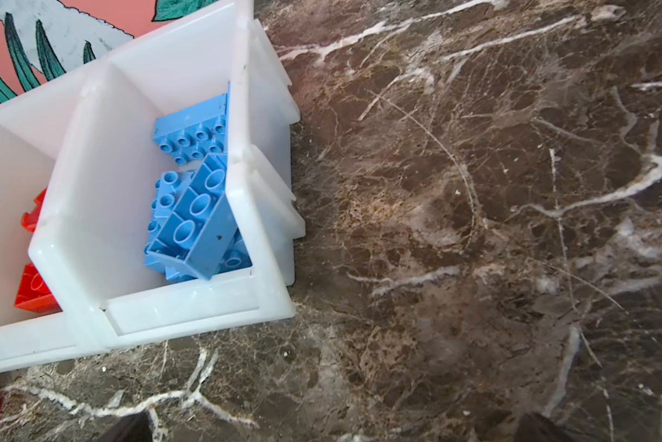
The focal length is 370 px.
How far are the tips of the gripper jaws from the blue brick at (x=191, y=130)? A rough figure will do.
23 cm

